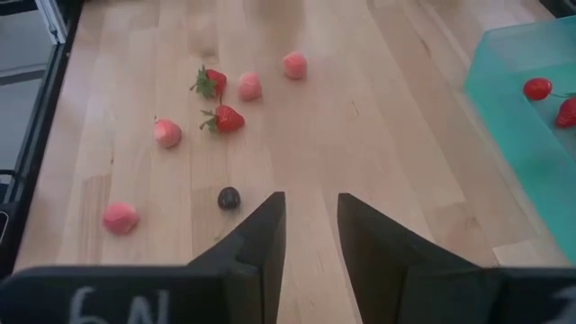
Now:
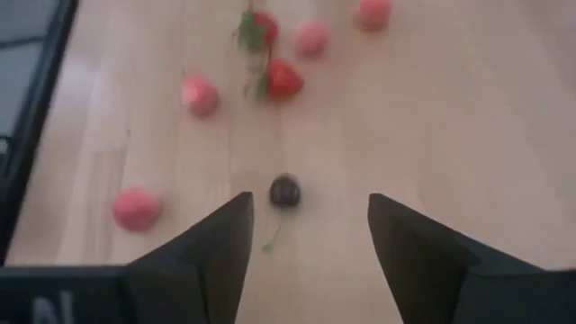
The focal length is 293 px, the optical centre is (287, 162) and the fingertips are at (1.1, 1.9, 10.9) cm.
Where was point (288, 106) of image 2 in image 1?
[233, 139]
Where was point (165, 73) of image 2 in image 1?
[140, 116]
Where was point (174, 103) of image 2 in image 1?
[147, 139]
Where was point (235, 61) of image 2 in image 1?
[193, 106]
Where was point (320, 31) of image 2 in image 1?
[257, 82]
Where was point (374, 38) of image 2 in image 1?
[297, 85]
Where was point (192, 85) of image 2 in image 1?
[161, 124]
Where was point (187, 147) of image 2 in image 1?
[158, 171]
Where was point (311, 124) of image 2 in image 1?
[250, 151]
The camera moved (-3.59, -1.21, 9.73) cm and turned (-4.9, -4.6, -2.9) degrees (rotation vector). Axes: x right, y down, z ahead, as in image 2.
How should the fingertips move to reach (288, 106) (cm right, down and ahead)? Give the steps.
Match in image 1: (233, 139)
Lens distortion: small
With the camera's turn undone = (233, 139) rotated by (4.9, 4.6, 2.9) degrees = (258, 112)
Parallax in x = 258 - 288 = -30 px
Pixels from centre = 258 - 287 = -29 px
Depth = (focal length * move right - pixels from centre * move ahead) / parallax = (293 * (-3.59) - (-29) * 9.73) / (-30) = (-1051.87 - (-282.17)) / (-30) = -769.7 / (-30) = 25.7 cm
Right of the camera = (x - centre x) * depth / focal length = (288 - 287) * 25.7 / 293 = 0.1 cm
Down from the camera = (y - centre y) * depth / focal length = (106 - 162) * 25.7 / 293 = -4.9 cm
Offset = (right, down, depth) - fingertips = (0.1, -4.9, 25.7) - (1.1, 1.9, 10.9) = (-1.0, -6.8, 14.8) cm
Would the fingertips close on that exact spot? no
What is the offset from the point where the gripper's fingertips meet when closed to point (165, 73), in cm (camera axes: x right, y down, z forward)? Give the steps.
Match in image 1: (140, 116)
Lens distortion: small, but the point shifts too little to triangulate reliably
Depth by eye ~ 29.7 cm
Right of the camera ~ -12.5 cm
Down from the camera ~ -9.1 cm
Offset = (right, down, depth) - fingertips = (-12.5, -9.1, 29.7) - (1.1, 1.9, 10.9) = (-13.6, -11.0, 18.8) cm
Would the fingertips close on that exact spot? no
